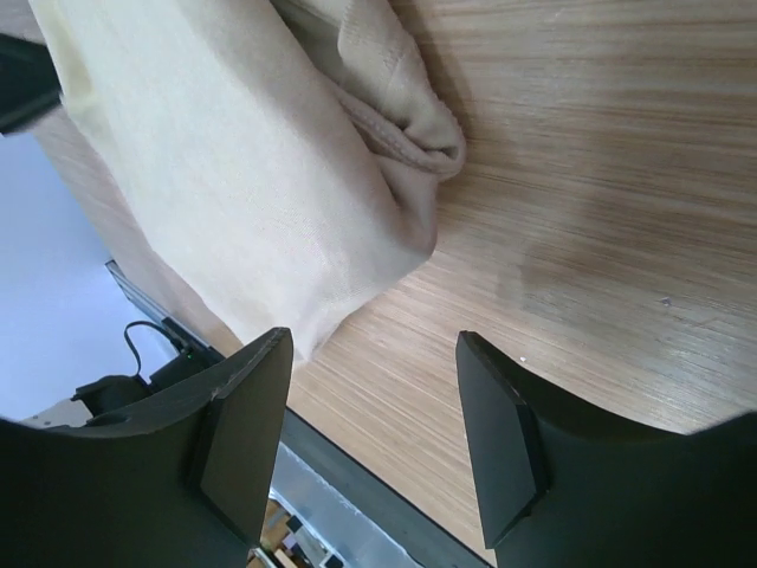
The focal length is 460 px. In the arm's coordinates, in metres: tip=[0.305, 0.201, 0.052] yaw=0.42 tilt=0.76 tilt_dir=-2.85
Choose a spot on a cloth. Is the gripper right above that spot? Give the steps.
Cloth: pixel (277, 141)
Where the gripper would land: (447, 276)
Offset right in the picture ≈ -0.049 m
Offset up in the picture ≈ 0.048 m
Picture right, in the arm's axes = (cos(yaw), sin(yaw)) = (cos(0.42), sin(0.42)) = (0.913, 0.408)
Picture up, in the arm's axes = (-sin(yaw), cos(yaw)) = (-0.408, 0.913)
Move = offset right × picture right + offset up × picture up = -0.049 × (0.913, 0.408) + 0.048 × (-0.408, 0.913) = (-0.064, 0.024) m
Goal = tip + move = (0.305, 0.201) + (-0.064, 0.024) = (0.241, 0.225) m
Distance to move = √((-0.064)² + 0.024²) = 0.068 m
Lined up (within 0.02 m)? 0.068 ≥ 0.02, so no
